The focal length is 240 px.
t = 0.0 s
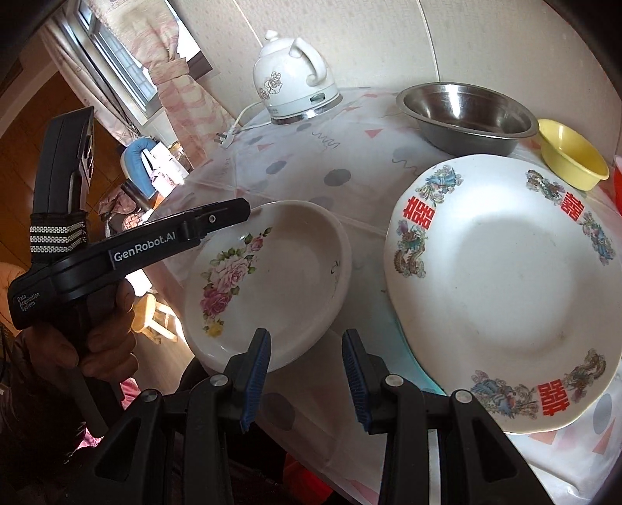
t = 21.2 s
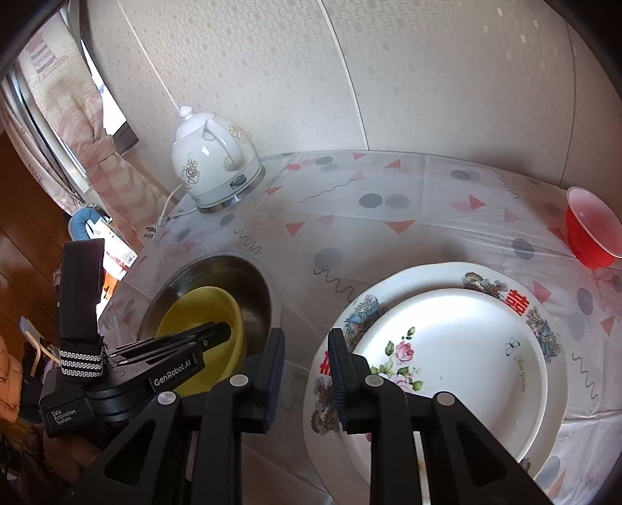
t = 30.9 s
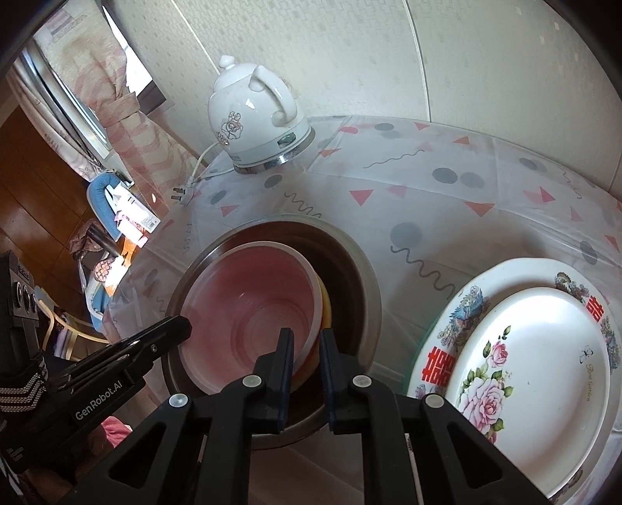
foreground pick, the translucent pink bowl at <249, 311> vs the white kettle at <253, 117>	the translucent pink bowl
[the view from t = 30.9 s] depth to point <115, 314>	29.4 centimetres
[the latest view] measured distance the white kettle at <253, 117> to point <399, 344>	32.5 centimetres
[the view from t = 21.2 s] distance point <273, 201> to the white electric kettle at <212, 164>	12.2 centimetres
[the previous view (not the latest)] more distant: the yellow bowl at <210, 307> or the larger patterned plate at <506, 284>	the yellow bowl
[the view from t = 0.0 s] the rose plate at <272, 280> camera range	20.1 centimetres
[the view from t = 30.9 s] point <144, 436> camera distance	4.6 centimetres
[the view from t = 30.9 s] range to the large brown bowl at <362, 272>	14.3 centimetres
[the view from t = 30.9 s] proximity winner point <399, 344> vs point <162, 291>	point <399, 344>
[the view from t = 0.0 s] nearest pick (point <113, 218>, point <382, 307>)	point <382, 307>
